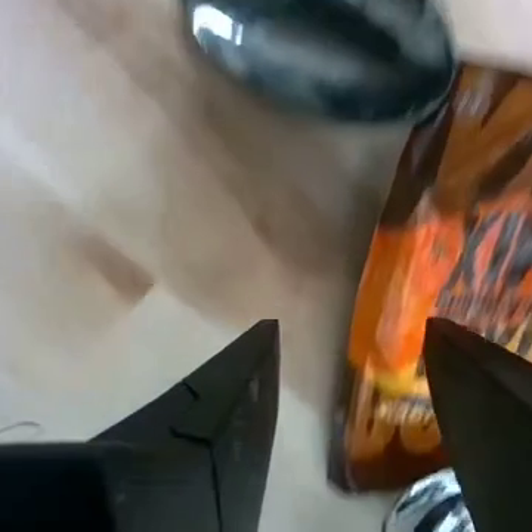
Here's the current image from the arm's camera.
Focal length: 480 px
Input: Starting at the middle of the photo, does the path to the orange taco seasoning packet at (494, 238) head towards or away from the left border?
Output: away from
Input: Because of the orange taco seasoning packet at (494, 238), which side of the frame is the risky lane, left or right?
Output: right
